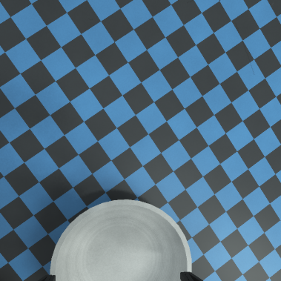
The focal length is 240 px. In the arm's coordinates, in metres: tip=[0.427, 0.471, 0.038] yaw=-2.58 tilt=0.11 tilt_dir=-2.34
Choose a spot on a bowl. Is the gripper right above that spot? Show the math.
Bowl: at (120, 269)
Going straight down, the gripper lands at: (113, 257)
Gap right in the image ≈ 0.004 m
Gap up in the image ≈ -0.008 m
Image right, in the arm's axes = (cos(yaw), sin(yaw)) = (cos(-2.58), sin(-2.58)) = (-0.846, -0.533)
Image up, in the arm's axes = (-sin(yaw), cos(yaw)) = (0.533, -0.846)
Move = gap right × image right + gap up × image up = 0.004 × (-0.846, -0.533) + (-0.008) × (0.533, -0.846) = (-0.008, 0.005) m
New position = tip + move = (0.427, 0.471) + (-0.008, 0.005) = (0.419, 0.476) m
Distance to move = √((-0.008)² + 0.005²) = 0.009 m
Lined up (within 0.02 m)? 0.009 < 0.02, so yes
